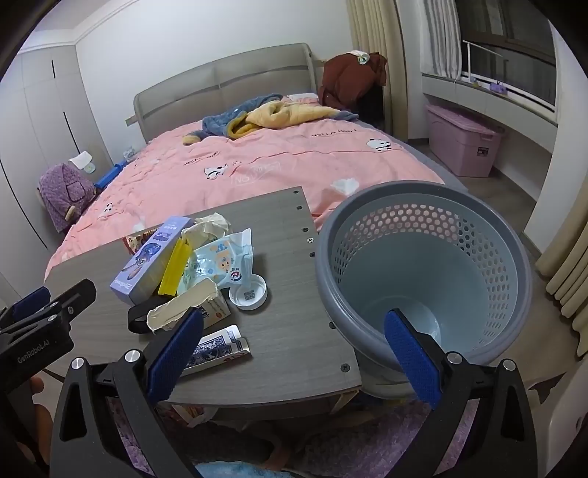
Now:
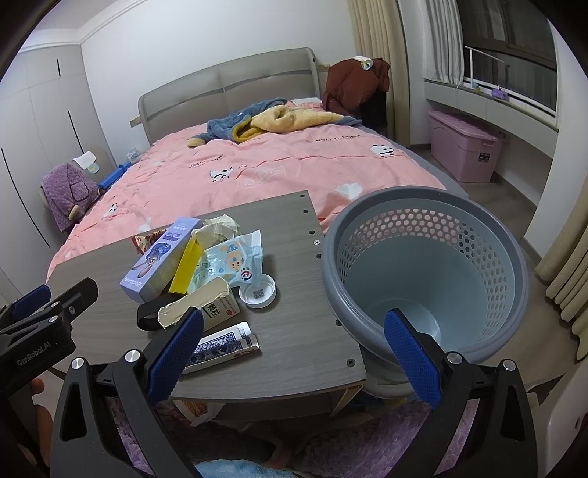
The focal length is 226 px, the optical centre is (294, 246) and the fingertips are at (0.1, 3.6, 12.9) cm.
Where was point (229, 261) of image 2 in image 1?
[219, 261]
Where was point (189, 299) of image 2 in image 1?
[178, 301]
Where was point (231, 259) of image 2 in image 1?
[221, 259]
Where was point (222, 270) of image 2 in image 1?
[212, 271]
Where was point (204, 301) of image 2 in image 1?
[193, 303]
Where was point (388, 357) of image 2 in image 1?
[384, 362]
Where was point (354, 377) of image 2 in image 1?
[349, 383]
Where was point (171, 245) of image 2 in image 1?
[161, 246]
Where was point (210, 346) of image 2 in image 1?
[199, 350]
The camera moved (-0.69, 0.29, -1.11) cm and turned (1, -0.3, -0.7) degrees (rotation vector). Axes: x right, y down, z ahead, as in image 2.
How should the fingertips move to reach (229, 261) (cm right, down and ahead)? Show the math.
Same point in image 1: (219, 261)
Lens distortion: small
With the camera's turn undone = (219, 261) rotated by (-1, 0.3, 0.7) degrees = (220, 264)
Parallax in x = 220 - 229 = -9 px, too small to triangulate
Depth ≈ 24.9 cm
Right of the camera = (x - centre x) × depth / focal length = (229 - 294) × 24.9 / 226 = -7.2 cm
Down from the camera = (y - centre y) × depth / focal length = (261 - 246) × 24.9 / 226 = 1.7 cm
Offset = (right, down, depth) - fingertips = (-7.2, 1.7, 24.9) - (0.1, 3.6, 12.9) = (-7.3, -1.9, 12.0) cm
Would closing now pinch that exact spot? no
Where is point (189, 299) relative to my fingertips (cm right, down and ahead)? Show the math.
Same point in image 1: (178, 301)
Lens distortion: too large to triangulate
Depth ≈ 20.5 cm
Right of the camera ≈ -10.5 cm
Down from the camera ≈ 5.3 cm
Offset = (right, down, depth) - fingertips = (-10.5, 5.3, 20.5) - (0.1, 3.6, 12.9) = (-10.6, 1.7, 7.6) cm
Would closing now pinch that exact spot? no
